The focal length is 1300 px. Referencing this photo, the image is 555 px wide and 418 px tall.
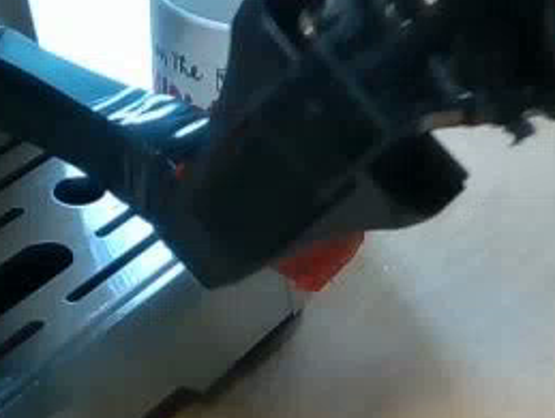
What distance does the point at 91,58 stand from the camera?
2.254ft

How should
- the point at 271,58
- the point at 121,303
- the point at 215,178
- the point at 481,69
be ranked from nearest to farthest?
the point at 481,69 → the point at 271,58 → the point at 215,178 → the point at 121,303

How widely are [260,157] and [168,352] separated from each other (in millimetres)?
162

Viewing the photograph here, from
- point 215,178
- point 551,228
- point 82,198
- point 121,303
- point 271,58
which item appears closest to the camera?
point 271,58

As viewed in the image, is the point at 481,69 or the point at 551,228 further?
the point at 551,228

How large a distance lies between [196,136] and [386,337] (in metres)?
0.207

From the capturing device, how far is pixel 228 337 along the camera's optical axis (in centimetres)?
47.4

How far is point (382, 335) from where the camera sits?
1.714 ft

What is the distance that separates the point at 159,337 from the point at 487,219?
203 millimetres

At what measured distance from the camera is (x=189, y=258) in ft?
1.119

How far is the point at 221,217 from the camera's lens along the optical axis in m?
0.321

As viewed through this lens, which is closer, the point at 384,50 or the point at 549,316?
the point at 384,50

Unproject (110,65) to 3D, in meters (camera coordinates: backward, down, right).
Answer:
(-0.682, -0.072, -0.083)

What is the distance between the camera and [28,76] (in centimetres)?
35.7

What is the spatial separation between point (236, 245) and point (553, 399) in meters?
0.216

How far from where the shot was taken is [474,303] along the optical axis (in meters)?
0.541

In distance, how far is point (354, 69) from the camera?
276mm

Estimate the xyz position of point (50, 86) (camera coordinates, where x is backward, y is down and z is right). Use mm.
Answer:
(-353, -31, -58)

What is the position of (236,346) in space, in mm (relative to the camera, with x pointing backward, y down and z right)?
(-479, 50, -15)

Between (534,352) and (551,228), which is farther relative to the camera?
(551,228)

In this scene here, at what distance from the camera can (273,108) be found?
29.2 centimetres

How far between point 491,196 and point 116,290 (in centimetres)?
22.1

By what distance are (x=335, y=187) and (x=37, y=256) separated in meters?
0.200
